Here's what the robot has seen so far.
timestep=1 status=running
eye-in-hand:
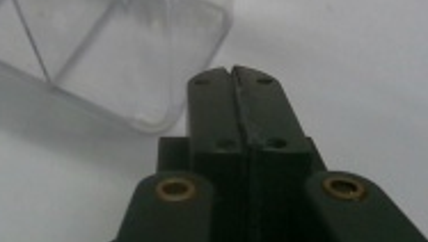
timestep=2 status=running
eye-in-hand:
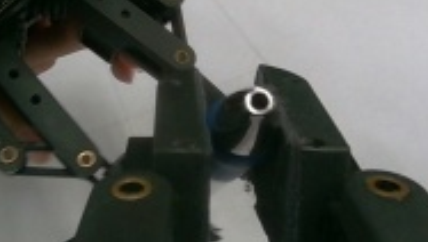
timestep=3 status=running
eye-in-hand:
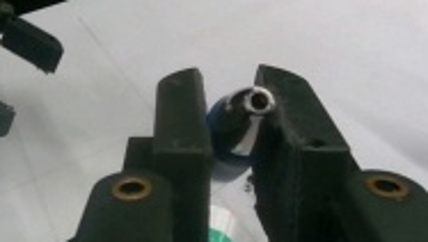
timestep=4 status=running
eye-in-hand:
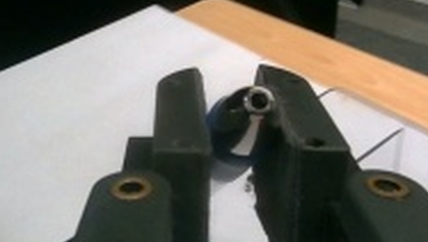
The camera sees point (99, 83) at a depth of 49.5 cm.
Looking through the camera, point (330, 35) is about 147.6 cm away.
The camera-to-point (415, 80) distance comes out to 48.0 cm.
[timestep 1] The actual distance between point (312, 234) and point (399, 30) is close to 13.6 cm.
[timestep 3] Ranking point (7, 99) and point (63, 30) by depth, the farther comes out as point (63, 30).
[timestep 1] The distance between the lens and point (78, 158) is 15.4 cm.
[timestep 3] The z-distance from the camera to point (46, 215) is 29.4 cm.
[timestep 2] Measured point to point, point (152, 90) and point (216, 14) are 8.6 cm apart.
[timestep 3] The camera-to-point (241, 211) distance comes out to 28.2 cm.
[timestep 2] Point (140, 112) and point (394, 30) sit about 16.6 cm from each other.
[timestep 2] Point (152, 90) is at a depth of 30.8 cm.
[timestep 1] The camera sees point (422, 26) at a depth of 18.7 cm.
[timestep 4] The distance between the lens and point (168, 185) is 7.1 cm.
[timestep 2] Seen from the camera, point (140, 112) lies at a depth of 29.5 cm.
